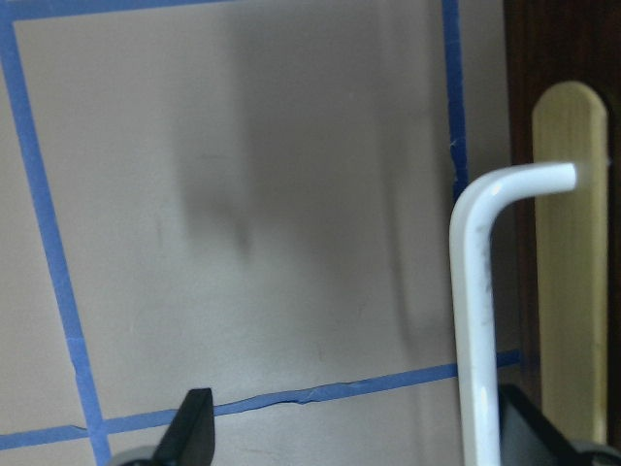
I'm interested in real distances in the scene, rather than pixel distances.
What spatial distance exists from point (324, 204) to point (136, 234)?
0.361ft

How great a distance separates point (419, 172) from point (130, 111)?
16.9 cm

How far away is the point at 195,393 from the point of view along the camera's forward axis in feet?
0.461

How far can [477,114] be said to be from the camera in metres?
0.269

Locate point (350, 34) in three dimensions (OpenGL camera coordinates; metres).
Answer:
(0.021, 0.113, -0.253)

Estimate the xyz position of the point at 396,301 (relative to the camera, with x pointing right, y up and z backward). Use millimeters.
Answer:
(53, -42, -284)

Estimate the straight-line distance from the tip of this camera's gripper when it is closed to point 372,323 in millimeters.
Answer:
127

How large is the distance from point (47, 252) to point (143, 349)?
0.078 m

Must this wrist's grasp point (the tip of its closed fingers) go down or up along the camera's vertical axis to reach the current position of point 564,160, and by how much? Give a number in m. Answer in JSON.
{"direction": "up", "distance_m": 0.083}

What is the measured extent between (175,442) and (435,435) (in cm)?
23.9

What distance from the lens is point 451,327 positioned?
29.2 cm

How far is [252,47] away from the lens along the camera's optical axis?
24.8 cm

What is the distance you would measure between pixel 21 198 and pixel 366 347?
8.61 inches

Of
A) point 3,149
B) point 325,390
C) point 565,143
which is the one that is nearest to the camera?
point 565,143

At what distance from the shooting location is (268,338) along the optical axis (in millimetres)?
279

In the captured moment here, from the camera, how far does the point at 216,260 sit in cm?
26.6

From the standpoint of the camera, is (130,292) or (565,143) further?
(130,292)

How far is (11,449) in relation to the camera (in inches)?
10.70

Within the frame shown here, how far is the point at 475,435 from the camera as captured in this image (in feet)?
0.507

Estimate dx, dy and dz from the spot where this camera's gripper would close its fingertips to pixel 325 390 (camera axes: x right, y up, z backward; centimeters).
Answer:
(-0.4, -4.3, -12.8)

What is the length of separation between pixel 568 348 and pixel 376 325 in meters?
0.136

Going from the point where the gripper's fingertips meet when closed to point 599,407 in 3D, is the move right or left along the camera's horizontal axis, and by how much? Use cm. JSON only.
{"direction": "right", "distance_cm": 8.3}

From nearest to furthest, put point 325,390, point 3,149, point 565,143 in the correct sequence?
point 565,143, point 3,149, point 325,390

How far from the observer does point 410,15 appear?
0.835 ft

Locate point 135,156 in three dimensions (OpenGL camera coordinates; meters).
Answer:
(-0.099, 0.043, -0.251)

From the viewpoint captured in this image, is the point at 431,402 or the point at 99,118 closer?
the point at 99,118

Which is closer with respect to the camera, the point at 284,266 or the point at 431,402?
the point at 284,266
